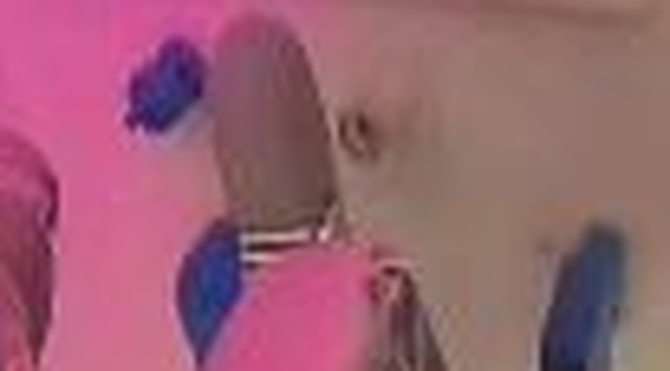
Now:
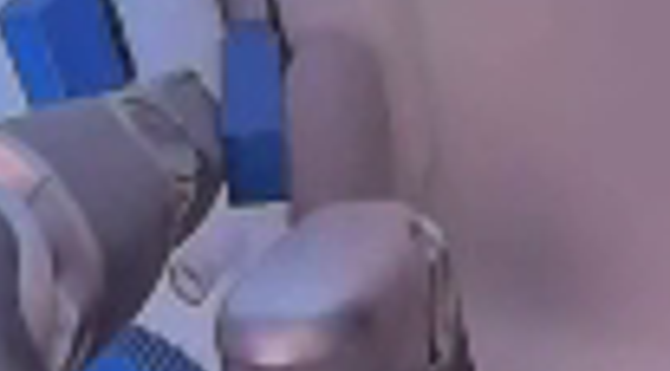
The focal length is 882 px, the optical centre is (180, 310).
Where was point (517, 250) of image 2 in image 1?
out of view
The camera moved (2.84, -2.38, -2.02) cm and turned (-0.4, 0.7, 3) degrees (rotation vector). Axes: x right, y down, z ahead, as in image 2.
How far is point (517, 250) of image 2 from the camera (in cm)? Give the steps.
In image 1: out of view, so can't triangulate
Depth ≈ 14.4 cm
